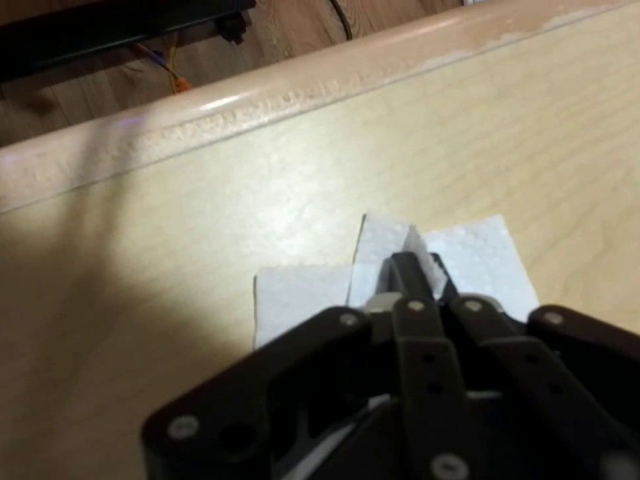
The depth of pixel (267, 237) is 0.177 m.
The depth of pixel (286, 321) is 0.174 m.
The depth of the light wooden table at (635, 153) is 0.203 m.
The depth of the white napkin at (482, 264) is 0.179 m.
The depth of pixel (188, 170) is 0.176 m.
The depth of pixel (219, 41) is 0.985 m.
